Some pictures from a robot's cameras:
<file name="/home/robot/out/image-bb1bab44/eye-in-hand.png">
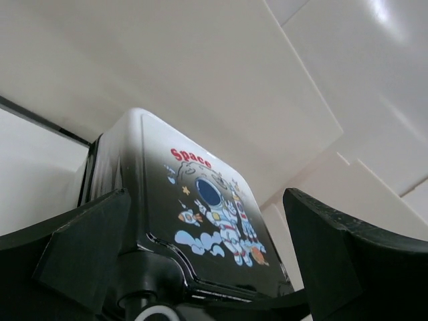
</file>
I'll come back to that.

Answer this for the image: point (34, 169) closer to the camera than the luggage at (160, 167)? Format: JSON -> {"estimate": false}
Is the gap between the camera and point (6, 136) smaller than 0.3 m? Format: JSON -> {"estimate": false}
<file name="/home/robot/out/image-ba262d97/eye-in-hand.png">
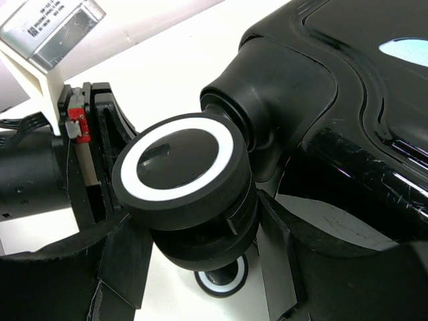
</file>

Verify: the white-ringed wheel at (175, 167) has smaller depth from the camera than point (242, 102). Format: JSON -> {"estimate": true}
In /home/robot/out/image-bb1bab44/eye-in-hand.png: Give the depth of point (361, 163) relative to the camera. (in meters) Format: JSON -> {"estimate_m": 0.924}
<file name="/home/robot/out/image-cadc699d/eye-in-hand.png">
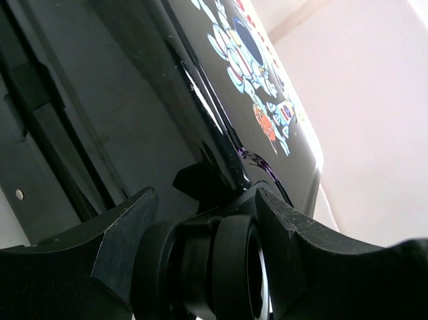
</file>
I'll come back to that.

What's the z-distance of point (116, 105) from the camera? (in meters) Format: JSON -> {"estimate_m": 0.190}
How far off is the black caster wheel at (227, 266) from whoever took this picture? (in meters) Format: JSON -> {"estimate_m": 0.101}
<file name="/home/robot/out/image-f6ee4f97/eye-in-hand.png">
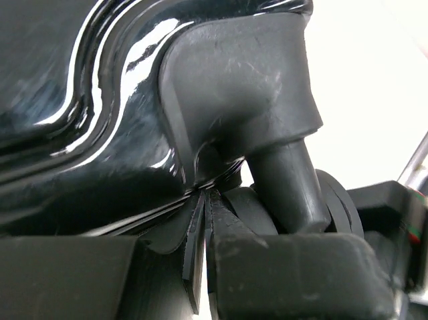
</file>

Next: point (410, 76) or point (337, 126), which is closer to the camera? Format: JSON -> {"estimate": "point (337, 126)"}
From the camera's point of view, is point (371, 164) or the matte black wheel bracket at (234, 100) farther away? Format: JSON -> {"estimate": "point (371, 164)"}
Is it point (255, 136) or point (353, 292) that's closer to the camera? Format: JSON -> {"estimate": "point (353, 292)"}
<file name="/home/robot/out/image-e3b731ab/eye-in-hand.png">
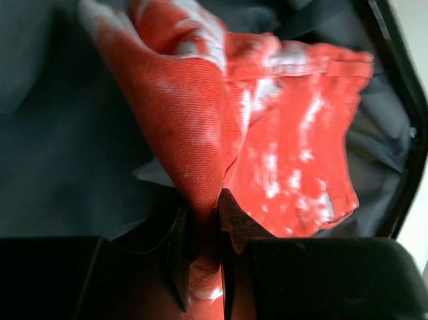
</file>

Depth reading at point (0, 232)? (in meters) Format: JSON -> {"estimate_m": 0.191}
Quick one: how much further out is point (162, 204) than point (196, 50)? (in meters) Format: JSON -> {"estimate_m": 0.139}
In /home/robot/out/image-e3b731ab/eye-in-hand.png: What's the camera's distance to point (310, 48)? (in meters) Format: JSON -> {"estimate_m": 0.239}
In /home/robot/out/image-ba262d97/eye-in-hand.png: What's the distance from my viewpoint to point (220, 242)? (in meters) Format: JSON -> {"estimate_m": 0.112}
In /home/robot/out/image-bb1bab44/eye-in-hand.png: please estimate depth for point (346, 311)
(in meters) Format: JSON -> {"estimate_m": 0.081}
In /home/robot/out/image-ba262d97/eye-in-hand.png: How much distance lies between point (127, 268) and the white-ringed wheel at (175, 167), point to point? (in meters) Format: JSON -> {"estimate_m": 0.041}
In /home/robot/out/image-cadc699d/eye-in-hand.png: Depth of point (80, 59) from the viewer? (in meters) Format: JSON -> {"estimate_m": 0.191}
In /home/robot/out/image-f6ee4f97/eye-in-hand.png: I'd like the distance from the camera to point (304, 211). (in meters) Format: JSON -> {"estimate_m": 0.117}
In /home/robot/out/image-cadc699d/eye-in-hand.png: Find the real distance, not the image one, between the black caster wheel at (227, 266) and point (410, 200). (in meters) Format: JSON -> {"estimate_m": 0.680}
